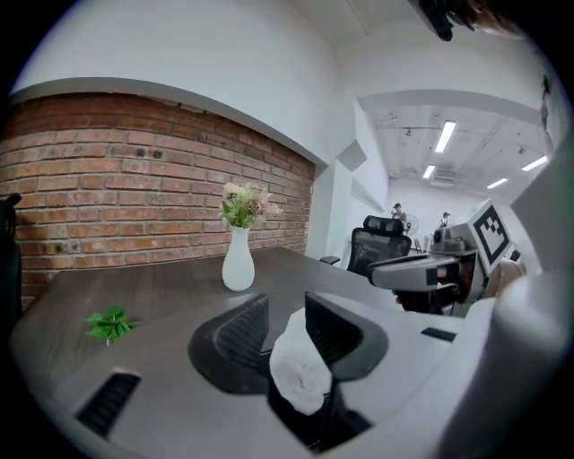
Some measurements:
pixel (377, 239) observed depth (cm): 107.3
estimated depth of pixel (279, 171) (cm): 84.7
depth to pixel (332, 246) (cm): 115.5
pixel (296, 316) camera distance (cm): 16.1
